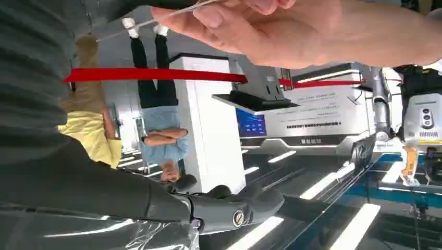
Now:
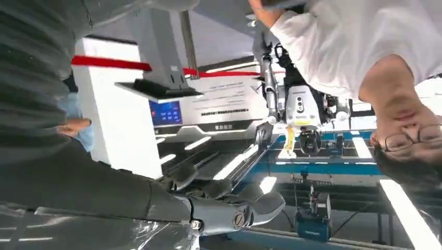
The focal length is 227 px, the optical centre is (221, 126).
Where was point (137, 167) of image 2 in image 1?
[223, 177]
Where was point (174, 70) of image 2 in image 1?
[270, 81]
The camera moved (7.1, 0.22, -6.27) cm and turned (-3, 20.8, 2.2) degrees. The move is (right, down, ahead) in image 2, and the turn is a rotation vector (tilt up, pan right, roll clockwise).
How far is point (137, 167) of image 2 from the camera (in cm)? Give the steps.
Same point in image 1: (223, 177)
Lens distortion: small
Without the rotation = (223, 177) rotated by (3, -20.8, -2.2) degrees = (139, 169)
Shift in x = 139 − 137 = 2 px, too small to triangulate
Estimated depth ≈ 349.8 cm
